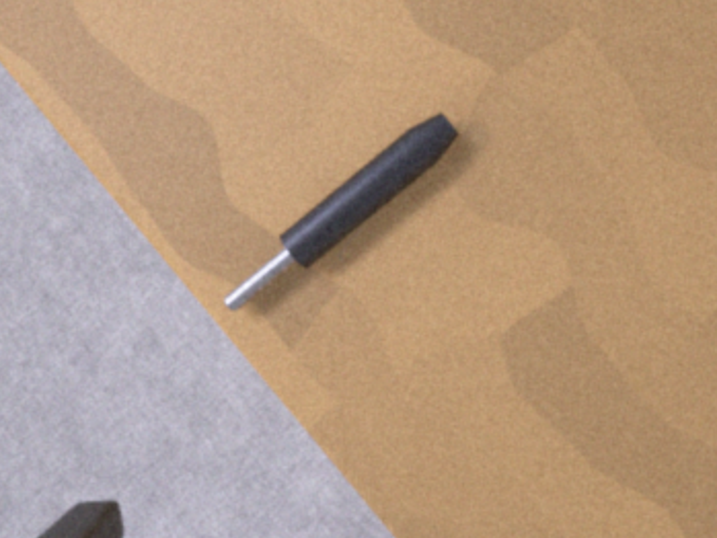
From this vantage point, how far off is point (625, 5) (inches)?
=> 5.7
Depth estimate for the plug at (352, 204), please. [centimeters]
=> 14.8
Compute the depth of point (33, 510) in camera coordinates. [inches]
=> 36.2
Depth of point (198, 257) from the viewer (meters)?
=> 0.164
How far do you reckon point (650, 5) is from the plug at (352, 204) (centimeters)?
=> 7.3
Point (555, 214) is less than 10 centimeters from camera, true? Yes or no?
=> No
